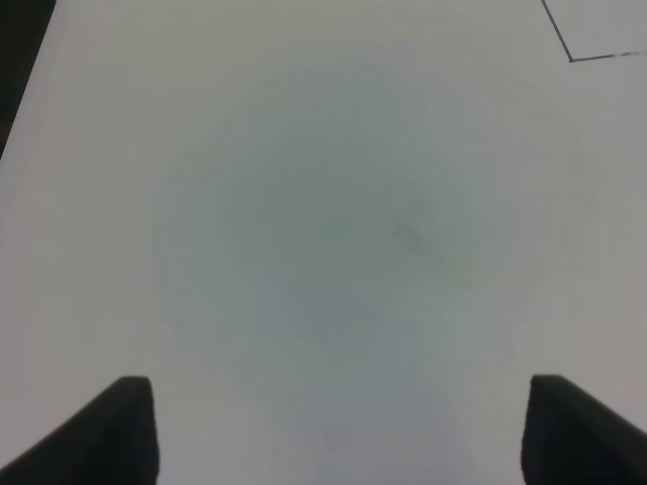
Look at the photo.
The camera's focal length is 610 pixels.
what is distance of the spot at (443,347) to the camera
about 38.4 centimeters

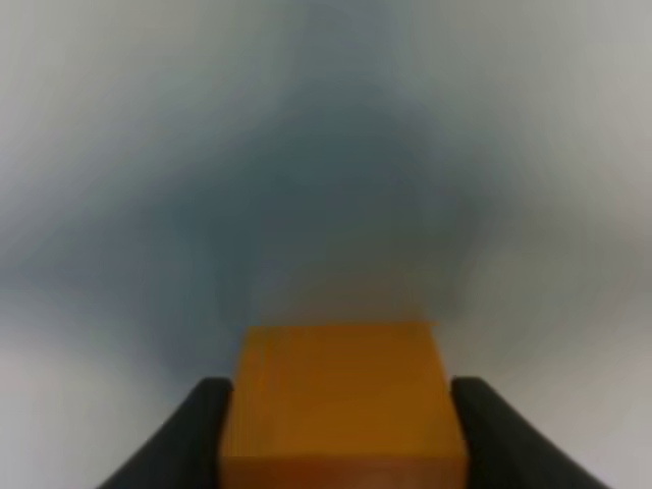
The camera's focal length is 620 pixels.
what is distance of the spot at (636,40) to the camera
about 11.3 centimeters

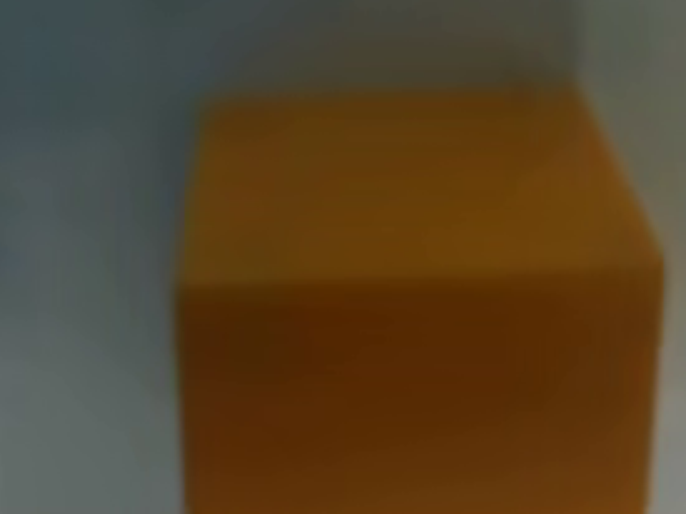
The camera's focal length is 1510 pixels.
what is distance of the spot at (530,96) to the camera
about 16.0 centimeters

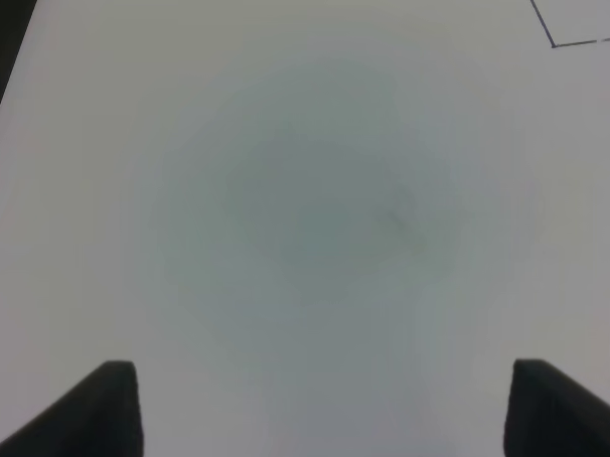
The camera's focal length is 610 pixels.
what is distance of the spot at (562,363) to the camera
about 36.6 centimeters

